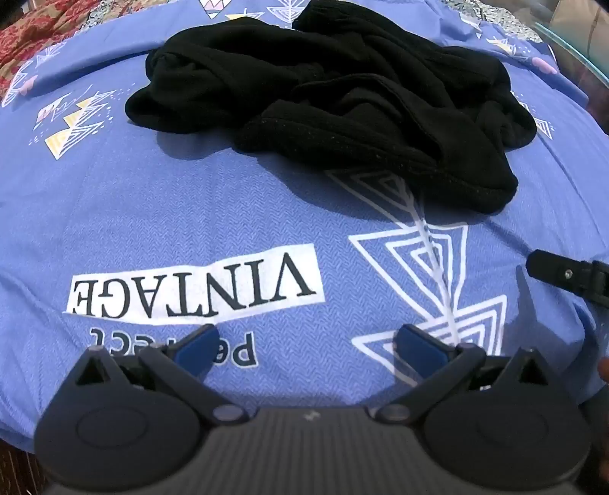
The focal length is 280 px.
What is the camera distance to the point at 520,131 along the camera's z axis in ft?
0.813

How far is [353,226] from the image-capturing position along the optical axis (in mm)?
185

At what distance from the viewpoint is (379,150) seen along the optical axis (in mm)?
163

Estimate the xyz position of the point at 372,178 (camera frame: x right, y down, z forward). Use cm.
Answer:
(4.6, -6.3, 20.6)

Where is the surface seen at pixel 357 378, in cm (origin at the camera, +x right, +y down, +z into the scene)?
(2.4, 6.2, 14.0)

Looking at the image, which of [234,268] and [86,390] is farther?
[234,268]

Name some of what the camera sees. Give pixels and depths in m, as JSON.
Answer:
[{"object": "blue printed bedsheet", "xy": [190, 213], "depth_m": 0.186}]

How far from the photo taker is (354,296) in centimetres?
16.3

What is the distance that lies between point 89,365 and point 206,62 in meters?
0.234

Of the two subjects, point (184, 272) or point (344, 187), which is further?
point (344, 187)

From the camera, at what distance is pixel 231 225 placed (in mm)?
183

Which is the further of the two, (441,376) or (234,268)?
(234,268)

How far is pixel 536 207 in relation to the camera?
20.7 cm

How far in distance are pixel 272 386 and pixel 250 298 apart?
51 mm

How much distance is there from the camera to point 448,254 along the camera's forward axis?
17.9cm

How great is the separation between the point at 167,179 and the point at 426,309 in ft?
0.694

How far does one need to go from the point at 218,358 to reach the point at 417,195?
0.577 feet

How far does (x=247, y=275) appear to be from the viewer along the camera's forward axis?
166mm
